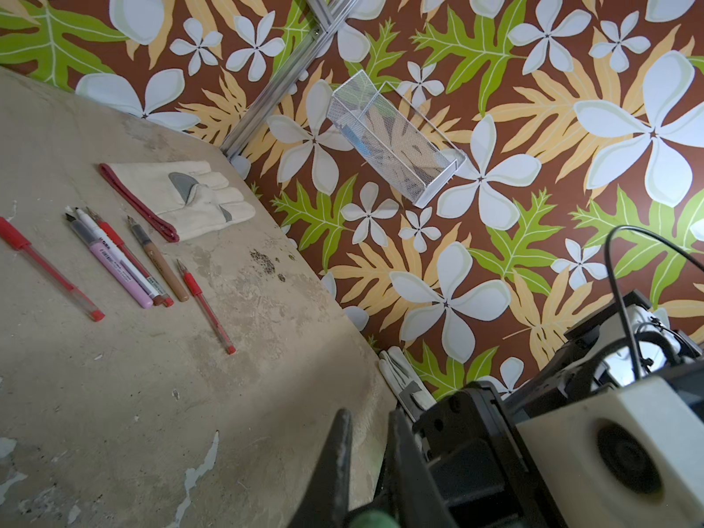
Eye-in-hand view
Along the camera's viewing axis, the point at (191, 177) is 54.2cm out.
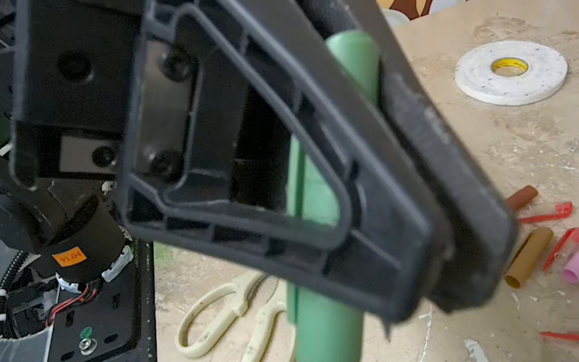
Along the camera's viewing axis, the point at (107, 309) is 37.7cm out.
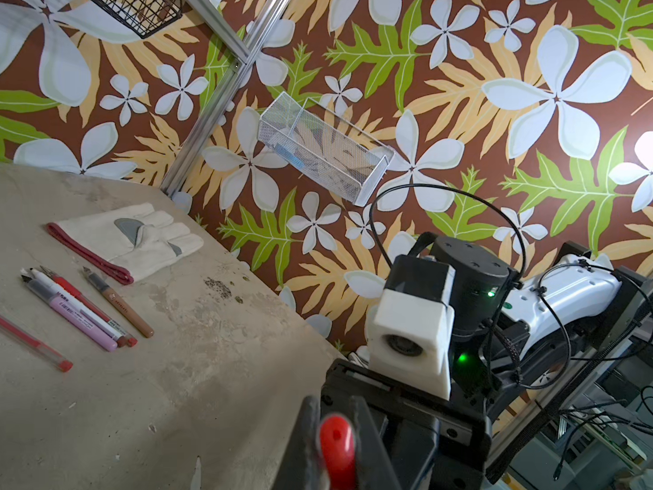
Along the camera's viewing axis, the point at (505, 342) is 26.8cm out.
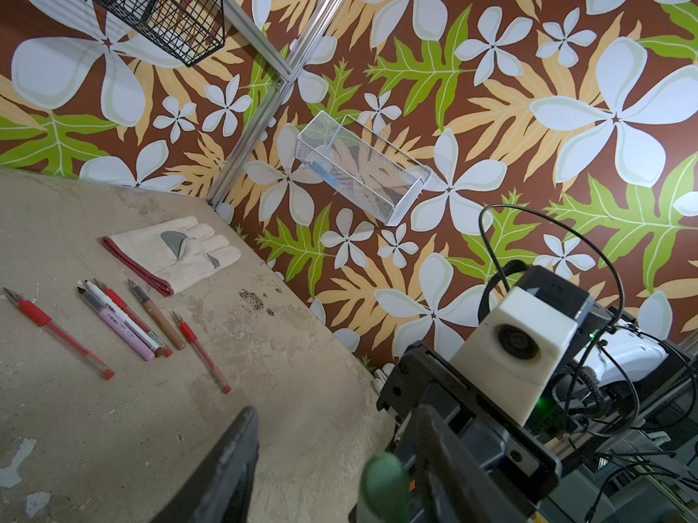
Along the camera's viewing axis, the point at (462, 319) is 69.1cm out.
